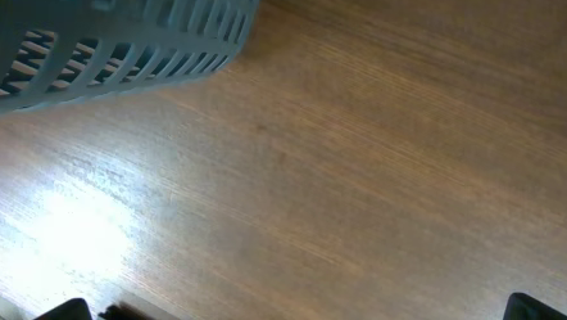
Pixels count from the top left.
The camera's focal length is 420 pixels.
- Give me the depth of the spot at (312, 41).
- Estimated at 33.8 centimetres.
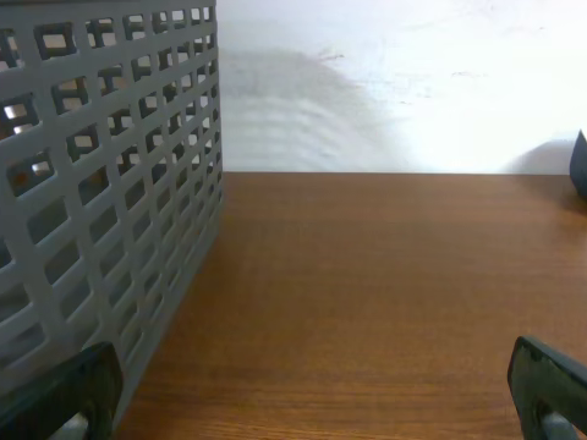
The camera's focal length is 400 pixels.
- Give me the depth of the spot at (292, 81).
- Estimated at 58.8 centimetres.
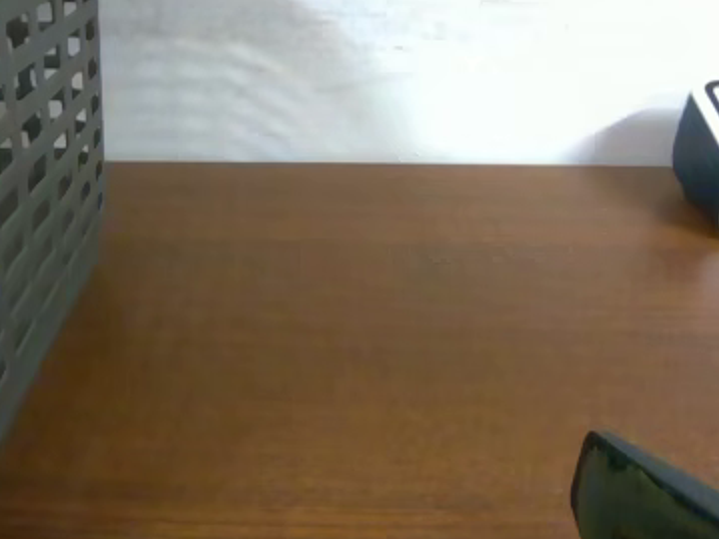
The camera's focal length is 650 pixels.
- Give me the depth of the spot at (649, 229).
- Estimated at 54.1 centimetres.
